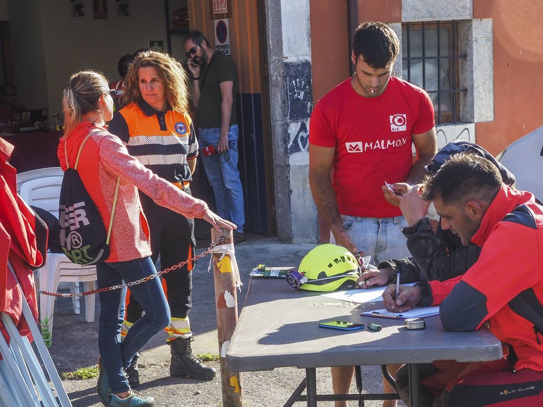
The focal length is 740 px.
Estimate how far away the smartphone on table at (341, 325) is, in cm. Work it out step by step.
Edge pixels: (319, 323), (363, 328)
Physical size ≈ 16.0 cm
Size in the image = √((363 - 319)² + (328 - 323)²) = 44 px
Depth = focal length · physical size / size in the image = 740 · 16.0 / 44 = 269.1 cm
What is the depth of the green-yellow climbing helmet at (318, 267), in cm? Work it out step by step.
Edge pixels: (286, 274), (361, 274)
Physical size ≈ 33.0 cm
Size in the image = 361 - 286 = 75 px
Depth = focal length · physical size / size in the image = 740 · 33.0 / 75 = 325.6 cm
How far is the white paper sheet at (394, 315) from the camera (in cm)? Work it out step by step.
Edge pixels: (362, 315), (439, 311)
Physical size ≈ 29.4 cm
Size in the image = √((439 - 362)² + (315 - 311)²) = 77 px
Depth = focal length · physical size / size in the image = 740 · 29.4 / 77 = 282.5 cm
